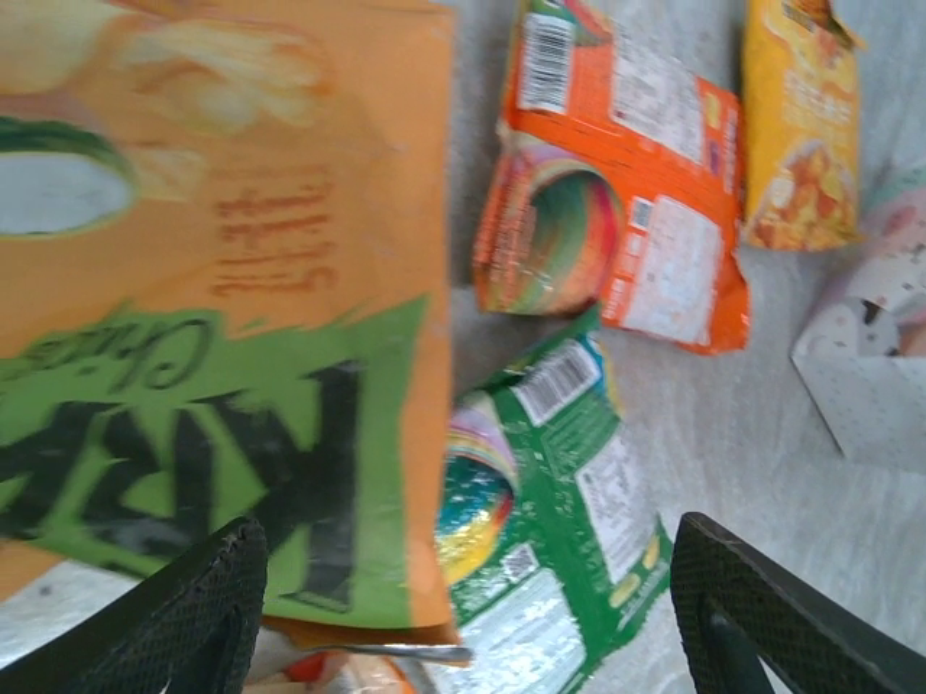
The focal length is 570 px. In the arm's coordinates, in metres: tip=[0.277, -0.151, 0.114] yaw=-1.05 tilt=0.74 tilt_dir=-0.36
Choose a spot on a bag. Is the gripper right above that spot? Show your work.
Bag: pixel (226, 343)
Spot straight below the gripper: (392, 503)
Offset right in the image ≈ -0.029 m
Offset up in the image ≈ 0.034 m
Image right, in the arm's axes = (cos(yaw), sin(yaw)) = (cos(-1.05), sin(-1.05)) = (0.498, -0.867)
Image up, in the arm's axes = (-sin(yaw), cos(yaw)) = (0.867, 0.498)
Move = offset right * image right + offset up * image up = -0.029 * (0.498, -0.867) + 0.034 * (0.867, 0.498) = (0.015, 0.042) m
Goal = tip + move = (0.277, -0.151) + (0.015, 0.042) = (0.292, -0.109) m
Distance to move = sqrt(0.015^2 + 0.042^2) = 0.045 m
Lined up (within 0.02 m)? 0.045 >= 0.02, so no
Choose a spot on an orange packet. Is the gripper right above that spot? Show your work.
Orange packet: pixel (622, 162)
Spot straight below the gripper: (392, 503)
Offset right in the image ≈ 0.128 m
Offset up in the image ≈ 0.102 m
Image right, in the arm's axes = (cos(yaw), sin(yaw)) = (cos(-1.05), sin(-1.05)) = (0.498, -0.867)
Image up, in the arm's axes = (-sin(yaw), cos(yaw)) = (0.867, 0.498)
Move = offset right * image right + offset up * image up = 0.128 * (0.498, -0.867) + 0.102 * (0.867, 0.498) = (0.152, -0.060) m
Goal = tip + move = (0.277, -0.151) + (0.152, -0.060) = (0.429, -0.211) m
Distance to move = sqrt(0.152^2 + (-0.060)^2) = 0.163 m
Lined up (within 0.02 m)? 0.163 >= 0.02, so no
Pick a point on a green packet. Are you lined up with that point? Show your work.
Green packet: pixel (573, 577)
Spot straight below the gripper: (392, 503)
Offset right in the image ≈ 0.104 m
Offset up in the image ≈ -0.061 m
Image right, in the arm's axes = (cos(yaw), sin(yaw)) = (cos(-1.05), sin(-1.05)) = (0.498, -0.867)
Image up, in the arm's axes = (-sin(yaw), cos(yaw)) = (0.867, 0.498)
Move = offset right * image right + offset up * image up = 0.104 * (0.498, -0.867) + (-0.061) * (0.867, 0.498) = (-0.001, -0.121) m
Goal = tip + move = (0.277, -0.151) + (-0.001, -0.121) = (0.276, -0.272) m
Distance to move = sqrt((-0.001)^2 + (-0.121)^2) = 0.121 m
Lined up (within 0.02 m)? 0.121 >= 0.02, so no
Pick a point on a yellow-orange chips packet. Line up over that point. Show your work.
Yellow-orange chips packet: pixel (799, 54)
Spot straight below the gripper: (392, 503)
Offset right in the image ≈ 0.276 m
Offset up in the image ≈ 0.186 m
Image right, in the arm's axes = (cos(yaw), sin(yaw)) = (cos(-1.05), sin(-1.05)) = (0.498, -0.867)
Image up, in the arm's axes = (-sin(yaw), cos(yaw)) = (0.867, 0.498)
Move = offset right * image right + offset up * image up = 0.276 * (0.498, -0.867) + 0.186 * (0.867, 0.498) = (0.299, -0.147) m
Goal = tip + move = (0.277, -0.151) + (0.299, -0.147) = (0.576, -0.298) m
Distance to move = sqrt(0.299^2 + (-0.147)^2) = 0.333 m
Lined up before the move (within 0.02 m)? 0.333 >= 0.02, so no
